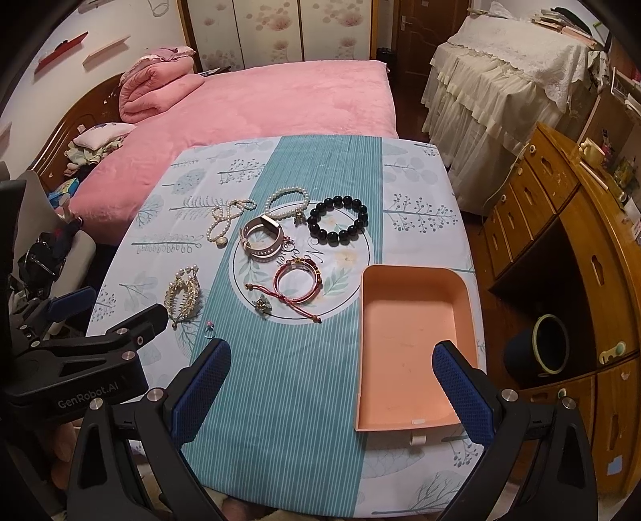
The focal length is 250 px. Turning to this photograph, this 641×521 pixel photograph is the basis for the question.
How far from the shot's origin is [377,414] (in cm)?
23.7

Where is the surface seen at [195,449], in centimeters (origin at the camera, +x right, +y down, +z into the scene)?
(-16.8, 21.6, 21.4)

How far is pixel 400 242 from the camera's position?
1.143 feet

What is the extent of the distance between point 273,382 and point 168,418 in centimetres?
22.0

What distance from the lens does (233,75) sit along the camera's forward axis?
54.37 inches

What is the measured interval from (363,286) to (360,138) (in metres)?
0.379

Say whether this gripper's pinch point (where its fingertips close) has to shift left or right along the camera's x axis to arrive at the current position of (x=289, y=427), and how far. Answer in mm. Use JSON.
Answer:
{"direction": "left", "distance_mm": 47}

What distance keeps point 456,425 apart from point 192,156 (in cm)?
75.4

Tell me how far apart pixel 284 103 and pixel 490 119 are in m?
0.937

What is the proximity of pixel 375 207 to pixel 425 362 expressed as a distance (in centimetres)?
24.7

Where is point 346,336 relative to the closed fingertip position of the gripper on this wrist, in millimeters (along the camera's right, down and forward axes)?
(17, 36, 157)

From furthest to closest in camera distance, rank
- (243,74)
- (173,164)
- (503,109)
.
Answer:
(243,74) → (503,109) → (173,164)

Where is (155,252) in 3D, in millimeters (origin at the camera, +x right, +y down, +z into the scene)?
(-316, -43, 361)

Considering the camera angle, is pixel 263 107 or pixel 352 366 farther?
pixel 263 107

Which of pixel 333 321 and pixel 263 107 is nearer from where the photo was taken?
pixel 333 321

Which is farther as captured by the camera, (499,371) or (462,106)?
(462,106)

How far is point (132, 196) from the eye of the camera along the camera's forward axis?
2.224ft

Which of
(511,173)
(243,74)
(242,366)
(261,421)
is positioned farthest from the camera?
(243,74)

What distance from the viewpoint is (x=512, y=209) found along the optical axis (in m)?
0.822

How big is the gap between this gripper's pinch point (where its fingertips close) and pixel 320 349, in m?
0.159

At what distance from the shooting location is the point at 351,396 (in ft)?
0.824

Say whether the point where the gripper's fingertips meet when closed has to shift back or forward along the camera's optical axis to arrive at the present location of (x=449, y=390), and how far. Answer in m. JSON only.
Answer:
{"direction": "back", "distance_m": 0.041}

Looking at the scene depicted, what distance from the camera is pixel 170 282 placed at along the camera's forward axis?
0.319m

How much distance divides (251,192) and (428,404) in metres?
0.429

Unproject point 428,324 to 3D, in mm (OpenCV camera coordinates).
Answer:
(121, 60, 286)

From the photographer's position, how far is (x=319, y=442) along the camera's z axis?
0.741 ft

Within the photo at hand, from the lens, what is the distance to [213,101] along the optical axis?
1055 millimetres
